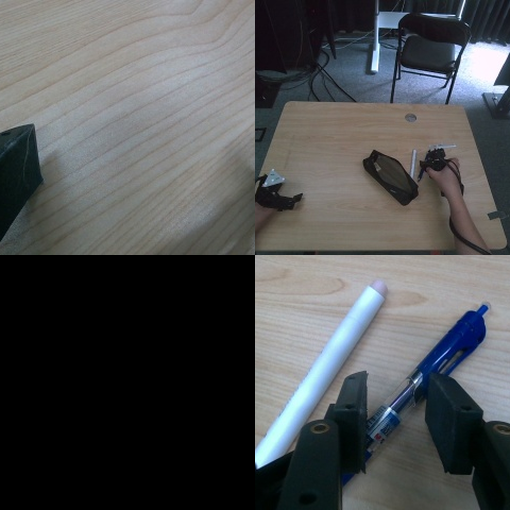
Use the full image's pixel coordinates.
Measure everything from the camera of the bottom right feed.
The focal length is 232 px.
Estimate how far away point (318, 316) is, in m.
0.138
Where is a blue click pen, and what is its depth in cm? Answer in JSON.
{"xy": [446, 353], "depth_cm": 9.4}
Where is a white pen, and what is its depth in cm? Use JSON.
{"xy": [330, 361], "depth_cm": 11.6}
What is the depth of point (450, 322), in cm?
12.8
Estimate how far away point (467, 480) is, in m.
0.100
